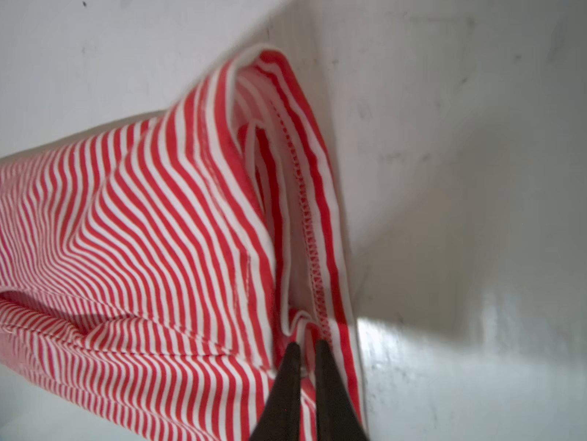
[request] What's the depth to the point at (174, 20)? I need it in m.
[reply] 0.109 metres
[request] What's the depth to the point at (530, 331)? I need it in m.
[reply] 0.077 metres
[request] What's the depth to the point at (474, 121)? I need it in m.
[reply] 0.071 metres
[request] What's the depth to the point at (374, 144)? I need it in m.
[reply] 0.085 metres
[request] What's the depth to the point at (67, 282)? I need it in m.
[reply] 0.175 metres
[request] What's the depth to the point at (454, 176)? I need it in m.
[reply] 0.077 metres
